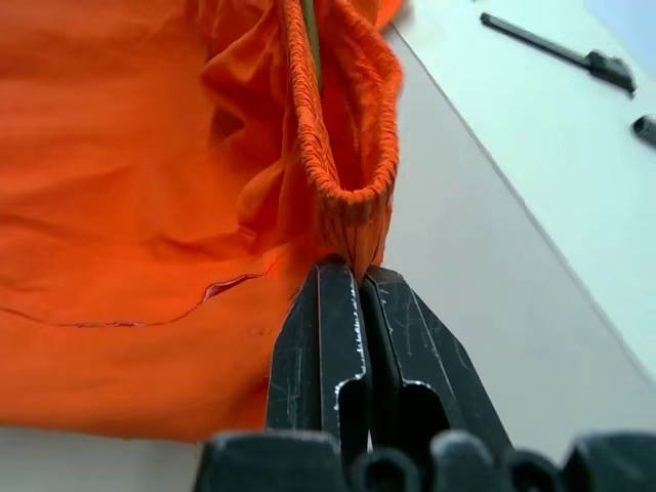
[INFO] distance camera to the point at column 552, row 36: 47 cm
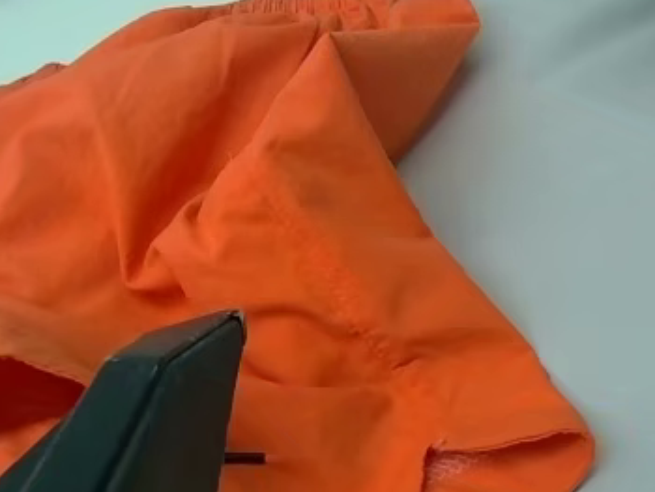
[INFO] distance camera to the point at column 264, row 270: 22 cm
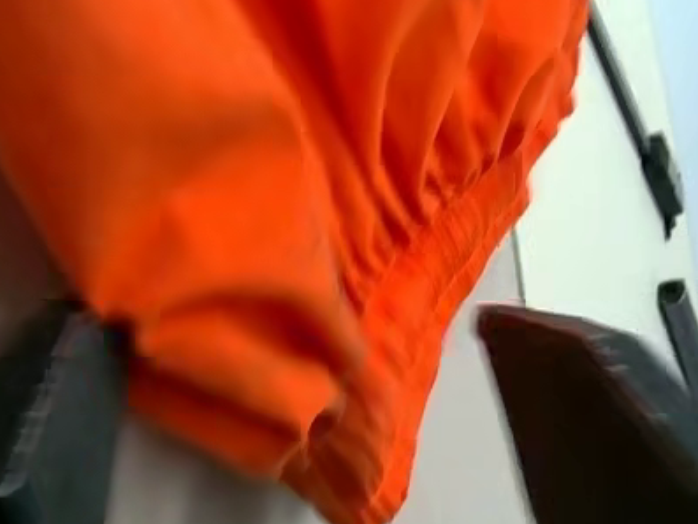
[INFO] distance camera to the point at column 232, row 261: 9 cm
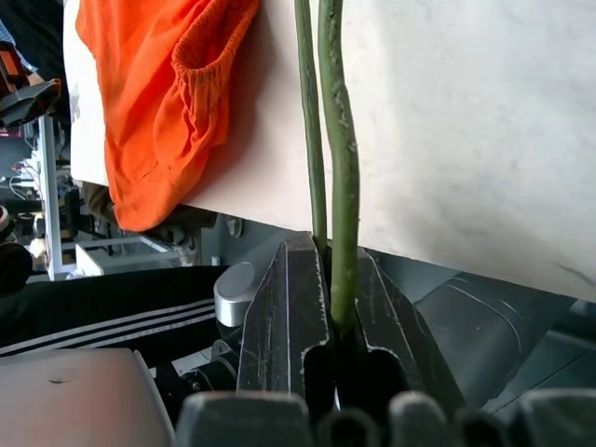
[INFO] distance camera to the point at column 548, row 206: 10 cm
